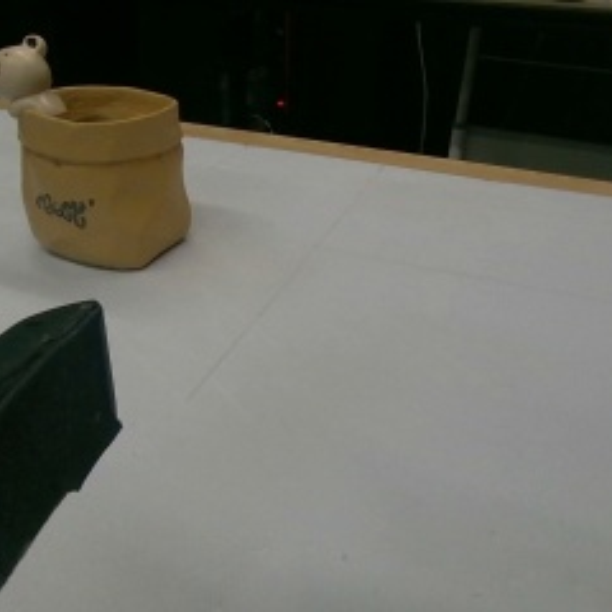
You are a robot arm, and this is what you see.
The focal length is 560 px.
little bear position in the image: (21,65)
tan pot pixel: (103,179)
